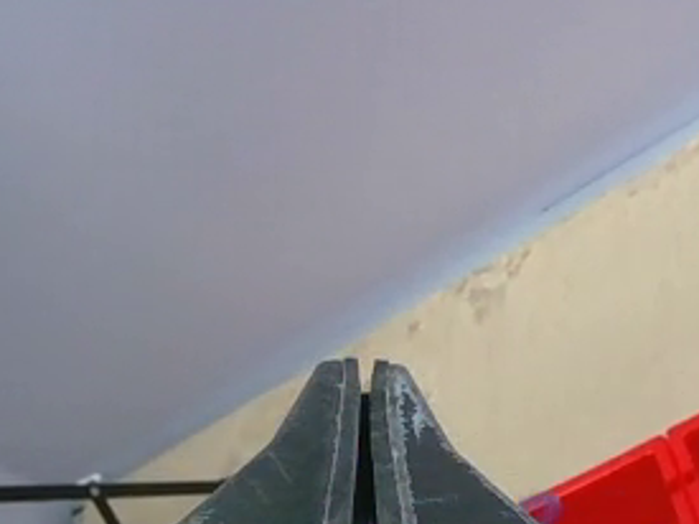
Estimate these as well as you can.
The camera sees point <486, 62> at a depth of 77.0 cm.
The camera sees point <377, 113> at a depth of 79.7 cm.
The camera sees point <367, 415> at a depth of 11.8 cm.
The camera sees point <44, 29> at a depth of 73.8 cm.
